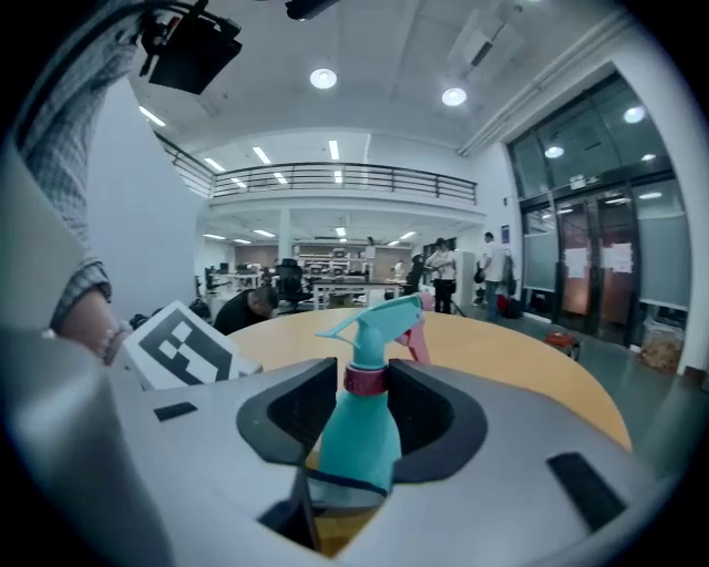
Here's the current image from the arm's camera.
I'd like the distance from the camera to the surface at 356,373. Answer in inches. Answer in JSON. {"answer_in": 3.7}
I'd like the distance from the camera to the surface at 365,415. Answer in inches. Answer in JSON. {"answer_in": 3.6}
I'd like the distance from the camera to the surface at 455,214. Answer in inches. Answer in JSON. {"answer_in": 162.3}
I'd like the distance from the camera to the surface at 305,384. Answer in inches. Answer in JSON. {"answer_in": 2.7}
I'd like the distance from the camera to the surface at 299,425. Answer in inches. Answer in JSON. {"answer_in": 2.4}
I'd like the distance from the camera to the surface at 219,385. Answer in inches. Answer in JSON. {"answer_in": 2.0}
